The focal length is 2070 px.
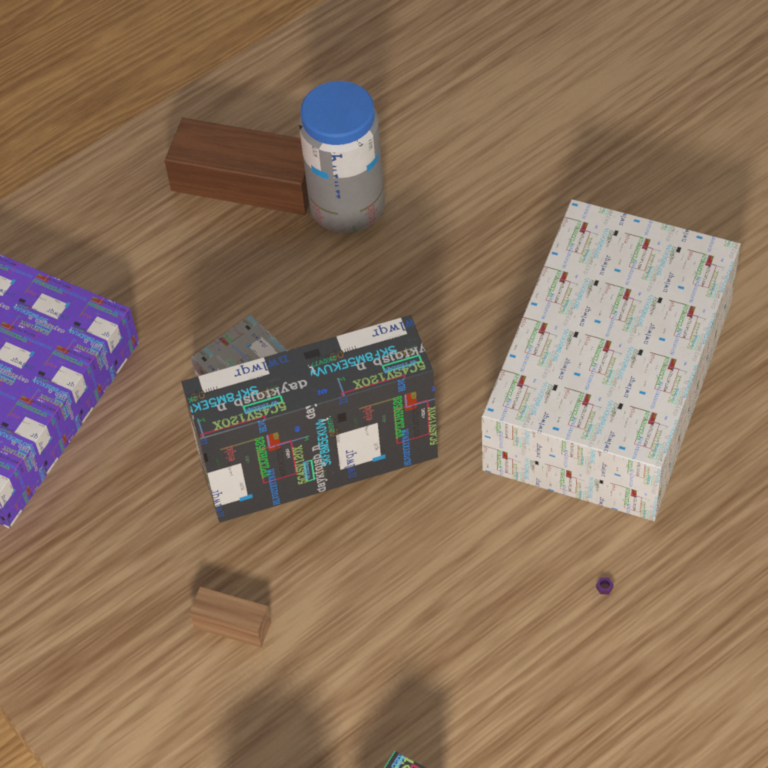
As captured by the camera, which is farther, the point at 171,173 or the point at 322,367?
the point at 171,173

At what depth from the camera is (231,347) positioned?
1.892m

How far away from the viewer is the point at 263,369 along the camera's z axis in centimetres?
174.0

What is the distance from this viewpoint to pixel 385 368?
173.5cm

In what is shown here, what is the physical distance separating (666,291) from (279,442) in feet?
1.213

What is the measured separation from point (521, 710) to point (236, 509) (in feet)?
1.009

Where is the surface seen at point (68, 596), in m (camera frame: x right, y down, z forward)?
(-0.272, 0.183, 1.792)

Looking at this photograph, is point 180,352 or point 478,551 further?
point 180,352

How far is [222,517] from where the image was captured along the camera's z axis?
1817 mm

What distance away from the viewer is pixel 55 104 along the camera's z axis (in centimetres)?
303.7

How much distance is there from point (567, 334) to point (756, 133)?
0.368 m

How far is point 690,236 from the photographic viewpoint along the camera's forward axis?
1.857 m

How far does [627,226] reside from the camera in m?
1.867

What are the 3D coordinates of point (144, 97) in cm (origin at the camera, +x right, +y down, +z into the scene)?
(-35.0, -42.0, 303.6)

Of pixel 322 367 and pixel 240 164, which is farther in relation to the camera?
pixel 240 164

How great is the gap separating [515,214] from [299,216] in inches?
8.23

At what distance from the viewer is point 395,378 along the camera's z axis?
5.672 ft
